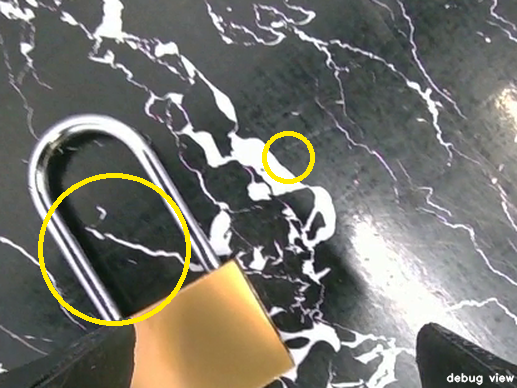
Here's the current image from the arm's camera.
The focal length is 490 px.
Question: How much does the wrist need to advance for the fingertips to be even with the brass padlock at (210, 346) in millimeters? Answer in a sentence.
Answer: I'd say 8 mm.

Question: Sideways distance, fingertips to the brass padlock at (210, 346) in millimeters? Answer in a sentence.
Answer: My estimate is 23 mm to the left.

